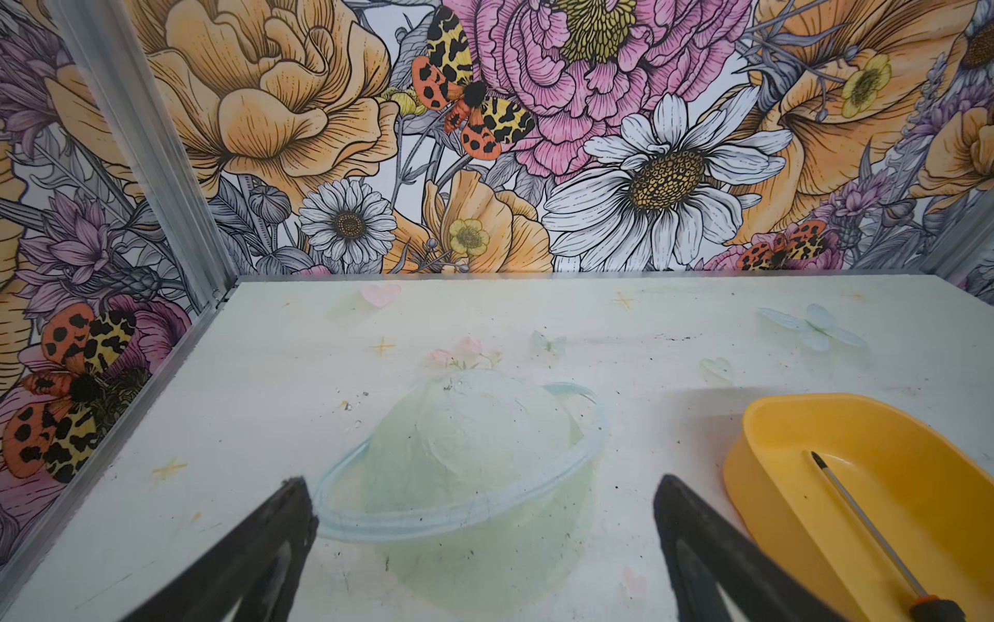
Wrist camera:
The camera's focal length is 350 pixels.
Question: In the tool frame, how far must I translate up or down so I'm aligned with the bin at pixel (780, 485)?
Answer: 11.8 cm down

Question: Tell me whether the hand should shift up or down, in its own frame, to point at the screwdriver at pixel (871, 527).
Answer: down

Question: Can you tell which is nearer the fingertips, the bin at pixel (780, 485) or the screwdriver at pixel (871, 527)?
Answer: closer: the bin

